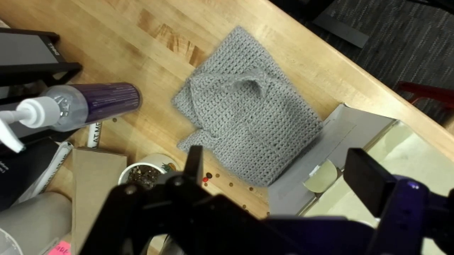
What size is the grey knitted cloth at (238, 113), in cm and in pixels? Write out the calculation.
True span ≈ 18.5 cm
Endpoints: (194, 71), (289, 163)
Apparent span = √((289 − 194)² + (163 − 71)²) = 132 px
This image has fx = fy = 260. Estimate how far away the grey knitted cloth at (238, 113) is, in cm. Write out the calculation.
Distance = focal length × true span ÷ apparent span = 260 × 18.5 ÷ 132 = 36.4 cm
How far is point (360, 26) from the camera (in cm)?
118.1
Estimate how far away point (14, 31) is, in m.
0.334
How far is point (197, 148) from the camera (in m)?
0.147
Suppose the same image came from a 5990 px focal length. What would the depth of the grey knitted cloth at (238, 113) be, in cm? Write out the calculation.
Distance = focal length × true span ÷ apparent span = 5990 × 18.5 ÷ 132 = 839.5 cm
